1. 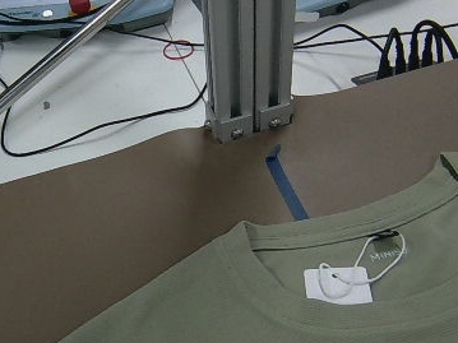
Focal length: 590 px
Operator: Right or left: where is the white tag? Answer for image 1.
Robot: right
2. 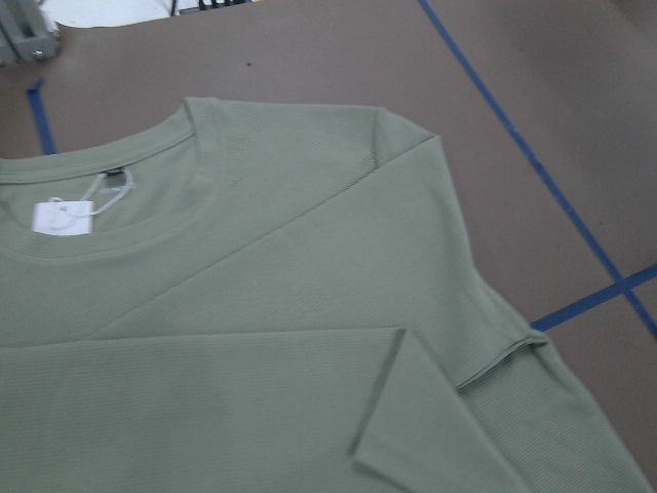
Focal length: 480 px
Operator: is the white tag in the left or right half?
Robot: left
